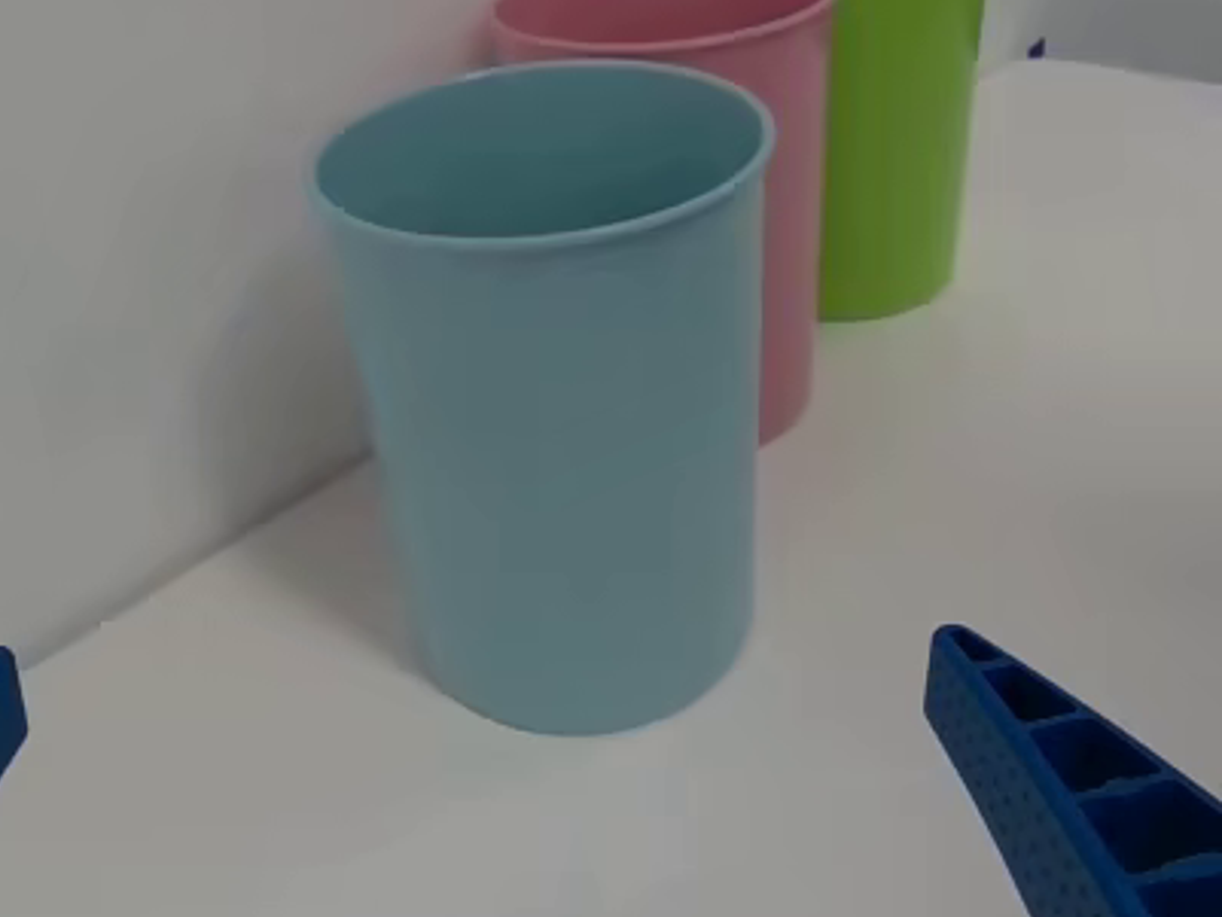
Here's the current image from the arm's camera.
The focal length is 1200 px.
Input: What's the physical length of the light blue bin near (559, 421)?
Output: 0.269 metres
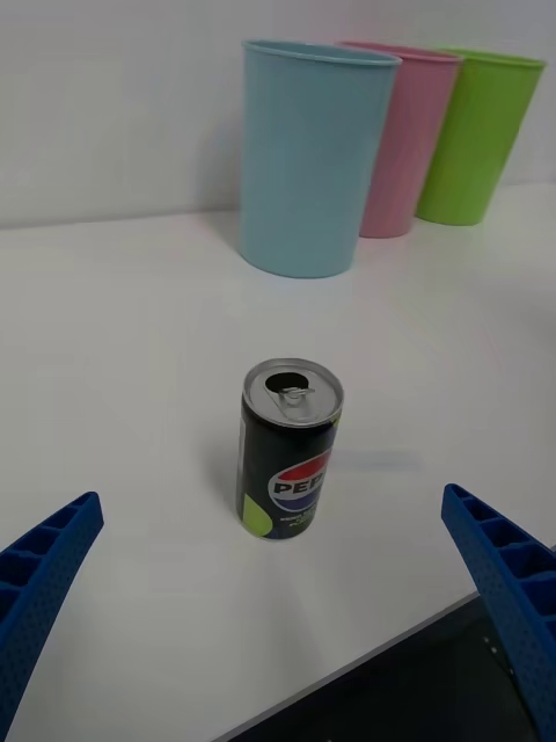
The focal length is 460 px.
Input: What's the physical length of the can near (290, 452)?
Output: 0.112 metres
